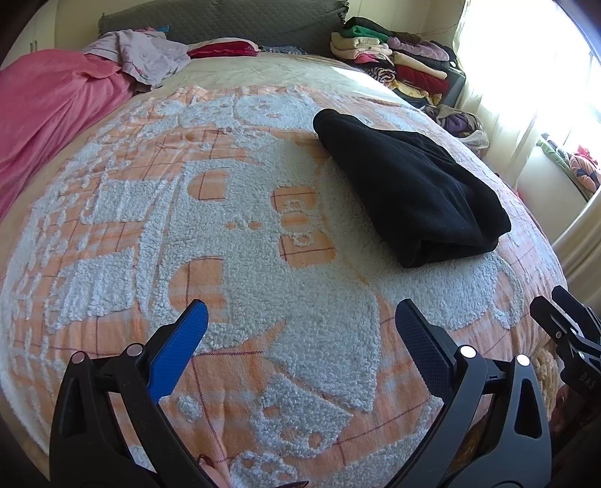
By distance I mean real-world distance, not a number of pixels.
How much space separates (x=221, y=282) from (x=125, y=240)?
10.7 centimetres

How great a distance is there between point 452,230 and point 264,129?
300mm

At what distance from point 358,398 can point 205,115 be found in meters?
0.466

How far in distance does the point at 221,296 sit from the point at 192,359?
5.1 centimetres

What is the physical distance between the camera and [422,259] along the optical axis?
0.185 metres

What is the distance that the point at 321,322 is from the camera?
15.5cm

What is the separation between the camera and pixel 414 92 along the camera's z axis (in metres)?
1.337

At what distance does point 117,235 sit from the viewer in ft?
0.565

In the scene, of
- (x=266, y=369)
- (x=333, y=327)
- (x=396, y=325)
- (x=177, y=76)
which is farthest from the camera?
(x=177, y=76)

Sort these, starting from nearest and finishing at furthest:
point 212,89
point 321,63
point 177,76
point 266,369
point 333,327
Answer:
point 266,369
point 333,327
point 212,89
point 177,76
point 321,63

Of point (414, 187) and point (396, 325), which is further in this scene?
point (414, 187)

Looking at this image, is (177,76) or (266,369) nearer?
(266,369)

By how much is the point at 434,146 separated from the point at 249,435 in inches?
15.84

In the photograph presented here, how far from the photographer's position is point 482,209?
8.09 inches

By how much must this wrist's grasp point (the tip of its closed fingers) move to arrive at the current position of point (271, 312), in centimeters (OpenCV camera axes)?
(-2.0, 1.6, 2.4)

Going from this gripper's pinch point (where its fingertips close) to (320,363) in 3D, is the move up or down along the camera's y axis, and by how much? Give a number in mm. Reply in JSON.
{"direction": "down", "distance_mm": 47}

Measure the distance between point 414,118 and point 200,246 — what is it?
69.7 cm

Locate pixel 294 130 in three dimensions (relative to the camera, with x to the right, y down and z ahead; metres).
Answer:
(-0.009, -0.180, 0.351)

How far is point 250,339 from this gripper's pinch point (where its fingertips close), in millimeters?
46

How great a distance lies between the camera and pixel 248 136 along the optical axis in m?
0.314

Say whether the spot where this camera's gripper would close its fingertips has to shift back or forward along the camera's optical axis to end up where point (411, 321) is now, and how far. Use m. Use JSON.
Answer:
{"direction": "back", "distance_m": 0.038}

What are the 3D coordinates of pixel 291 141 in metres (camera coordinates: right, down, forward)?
(-0.012, -0.145, 0.321)

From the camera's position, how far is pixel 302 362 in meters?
0.136

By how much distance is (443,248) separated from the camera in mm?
189

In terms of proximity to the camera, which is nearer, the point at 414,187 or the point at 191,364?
the point at 191,364

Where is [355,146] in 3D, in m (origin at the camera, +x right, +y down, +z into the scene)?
(0.061, -0.102, 0.236)

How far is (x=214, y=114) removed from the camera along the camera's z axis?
36.5 centimetres
